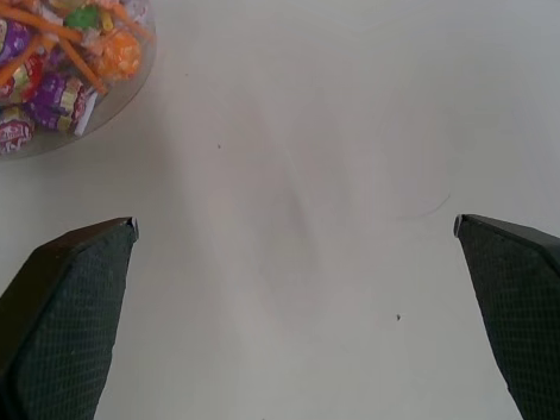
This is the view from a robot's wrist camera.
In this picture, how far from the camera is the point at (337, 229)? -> 203 mm
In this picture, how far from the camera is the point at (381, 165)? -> 219 mm
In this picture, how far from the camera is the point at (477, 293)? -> 97 mm
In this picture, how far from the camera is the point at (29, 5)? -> 157 mm
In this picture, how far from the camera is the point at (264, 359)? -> 175 mm
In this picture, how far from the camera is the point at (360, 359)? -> 177 mm
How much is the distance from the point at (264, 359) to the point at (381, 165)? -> 102 mm
